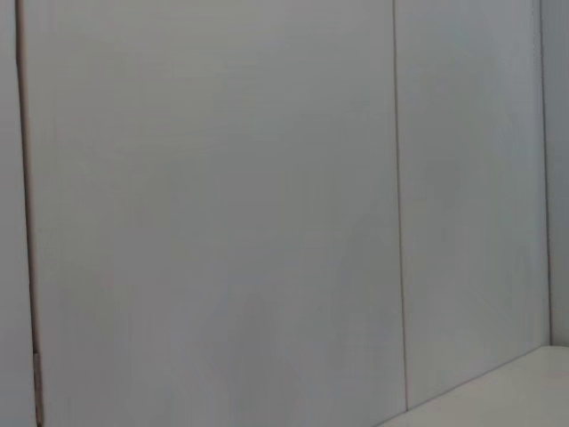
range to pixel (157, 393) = 41 cm.
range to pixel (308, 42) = 50 cm.
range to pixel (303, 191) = 50 cm.
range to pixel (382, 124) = 58 cm.
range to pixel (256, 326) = 47 cm.
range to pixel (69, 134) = 36 cm.
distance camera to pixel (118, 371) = 38 cm.
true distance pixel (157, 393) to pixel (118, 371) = 4 cm.
